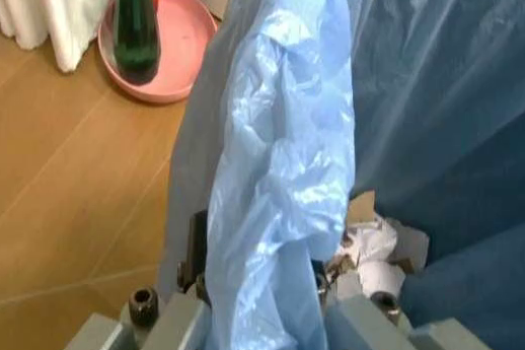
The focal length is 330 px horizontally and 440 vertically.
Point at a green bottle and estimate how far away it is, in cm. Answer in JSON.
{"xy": [135, 32], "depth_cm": 50.6}
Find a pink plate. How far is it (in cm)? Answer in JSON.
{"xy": [188, 25], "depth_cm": 62.3}
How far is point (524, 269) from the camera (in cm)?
18.6
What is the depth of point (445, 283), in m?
0.217
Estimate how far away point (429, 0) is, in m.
0.158
